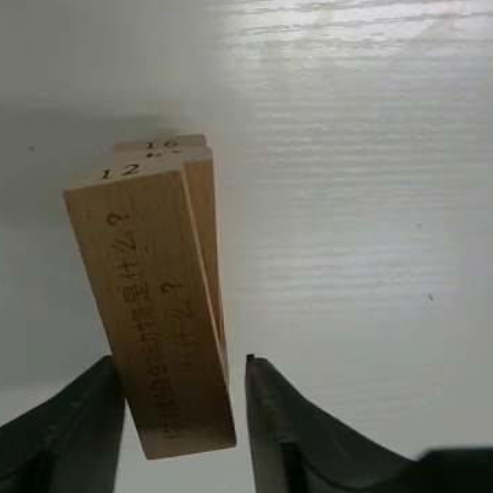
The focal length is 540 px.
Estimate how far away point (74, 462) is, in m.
0.09
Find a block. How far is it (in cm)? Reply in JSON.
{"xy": [129, 209], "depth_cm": 10.8}
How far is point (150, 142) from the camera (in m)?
0.16
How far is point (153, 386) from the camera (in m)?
0.13
